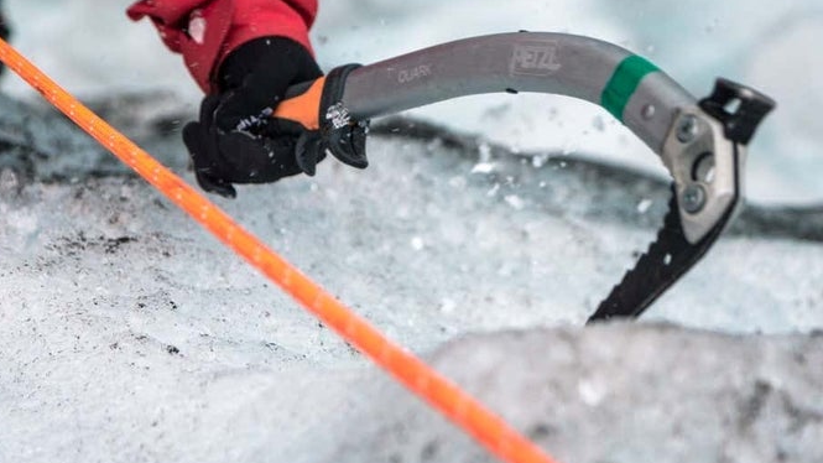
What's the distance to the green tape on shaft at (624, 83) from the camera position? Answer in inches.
48.4 inches

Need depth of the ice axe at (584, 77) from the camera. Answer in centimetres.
126.6 centimetres

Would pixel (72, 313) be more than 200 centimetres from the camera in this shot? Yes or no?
No

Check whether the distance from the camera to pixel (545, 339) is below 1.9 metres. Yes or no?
Yes

